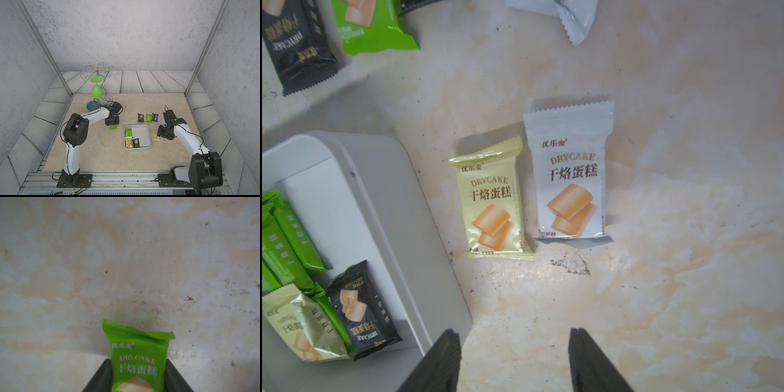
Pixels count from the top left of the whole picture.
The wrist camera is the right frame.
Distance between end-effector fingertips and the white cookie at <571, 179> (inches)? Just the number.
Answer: 3.5
